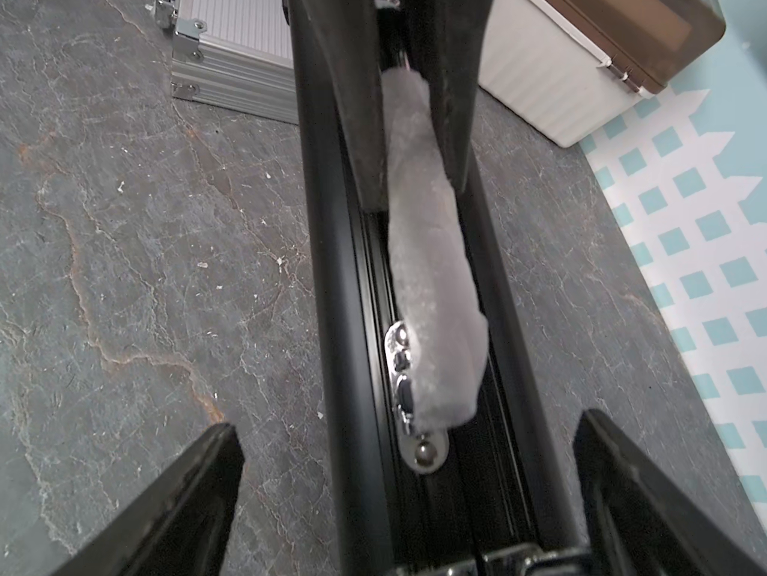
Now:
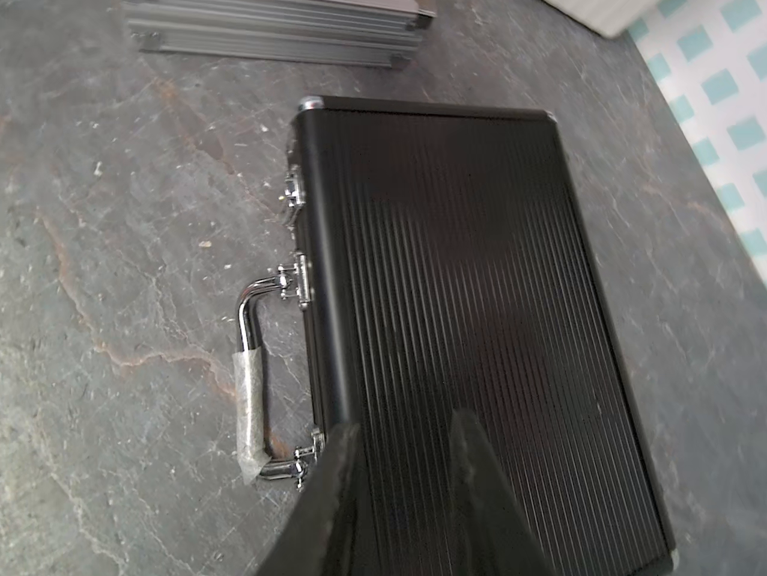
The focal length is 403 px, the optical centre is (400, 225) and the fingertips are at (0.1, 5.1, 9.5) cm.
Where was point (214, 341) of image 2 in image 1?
[197, 352]
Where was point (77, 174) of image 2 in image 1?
[103, 188]
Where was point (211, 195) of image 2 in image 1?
[215, 224]
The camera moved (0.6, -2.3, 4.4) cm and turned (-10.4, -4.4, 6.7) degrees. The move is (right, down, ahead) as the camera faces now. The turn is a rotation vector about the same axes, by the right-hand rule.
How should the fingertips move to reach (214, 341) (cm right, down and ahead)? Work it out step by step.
Same point in image 1: (197, 352)
Lens distortion: small
With the camera's turn undone = (197, 352) rotated by (10.4, 4.4, -6.7) degrees = (253, 292)
Parallax in y = 292 - 341 = -49 px
Pixels from centre = 292 - 225 = 67 px
Depth = (focal length * move down - pixels from centre * move ahead) / parallax = (403 * (-2.3) - 67 * 4.4) / (-49) = (-926.9 - 294.8) / (-49) = -1221.7 / (-49) = 24.9 cm
Right of the camera ~ -11.5 cm
Down from the camera ~ 6.7 cm
Offset = (right, down, depth) - fingertips = (-11.5, 6.7, 24.9) - (0.1, 5.1, 9.5) = (-11.6, 1.6, 15.4) cm
Between the fingers? no
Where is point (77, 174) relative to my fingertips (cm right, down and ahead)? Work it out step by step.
Same point in image 1: (103, 188)
Lens distortion: small
With the camera's turn undone = (103, 188) rotated by (10.4, 4.4, -6.7) degrees = (135, 149)
Parallax in x = 135 - 77 = 58 px
Pixels from centre = 135 - 400 = -265 px
Depth = (focal length * move right - pixels from centre * move ahead) / parallax = (403 * 0.6 - (-265) * 4.4) / 58 = (241.8 - (-1166)) / 58 = 1407.8 / 58 = 24.3 cm
Right of the camera ~ -19.5 cm
Down from the camera ~ -2.8 cm
Offset = (right, down, depth) - fingertips = (-19.5, -2.8, 24.3) - (0.1, 5.1, 9.5) = (-19.6, -7.9, 14.8) cm
Between the fingers? no
